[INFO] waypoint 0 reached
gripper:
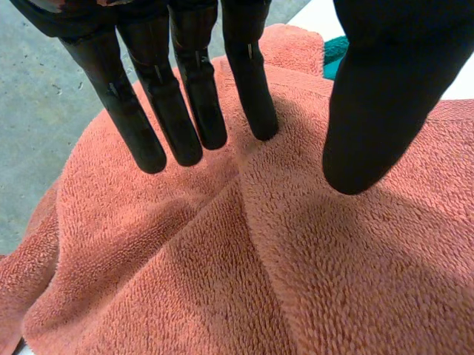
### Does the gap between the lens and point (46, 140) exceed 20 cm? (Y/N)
Y

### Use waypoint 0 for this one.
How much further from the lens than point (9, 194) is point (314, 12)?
7.4 cm

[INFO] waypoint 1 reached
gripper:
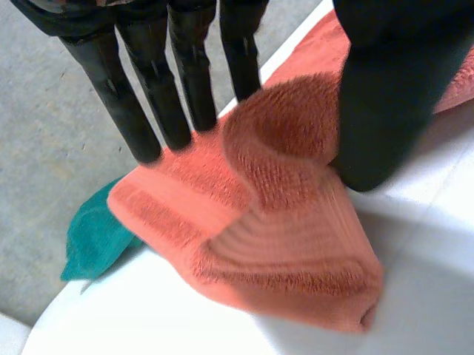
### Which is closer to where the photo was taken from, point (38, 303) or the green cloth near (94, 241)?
The green cloth near (94, 241)

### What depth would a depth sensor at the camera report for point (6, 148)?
50.5 cm

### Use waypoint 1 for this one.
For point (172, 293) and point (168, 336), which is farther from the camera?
Point (172, 293)

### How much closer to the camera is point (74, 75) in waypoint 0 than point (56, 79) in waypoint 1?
7.8 cm

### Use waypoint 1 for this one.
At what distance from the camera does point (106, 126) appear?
56.6 cm

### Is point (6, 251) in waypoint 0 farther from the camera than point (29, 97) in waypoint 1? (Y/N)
N

